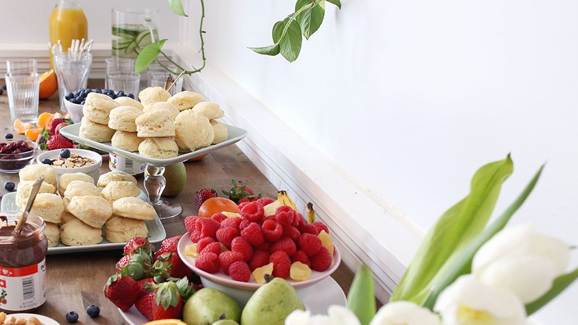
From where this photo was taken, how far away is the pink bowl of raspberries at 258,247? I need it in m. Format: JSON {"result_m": 1.169}
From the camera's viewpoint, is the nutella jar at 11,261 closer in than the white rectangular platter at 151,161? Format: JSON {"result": true}
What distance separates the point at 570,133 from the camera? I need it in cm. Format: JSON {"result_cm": 99.1}
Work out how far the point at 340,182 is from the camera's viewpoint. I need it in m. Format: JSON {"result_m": 1.418}
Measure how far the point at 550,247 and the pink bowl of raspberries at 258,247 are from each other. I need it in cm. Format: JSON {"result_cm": 43.4}
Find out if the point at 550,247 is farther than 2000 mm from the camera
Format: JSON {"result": false}
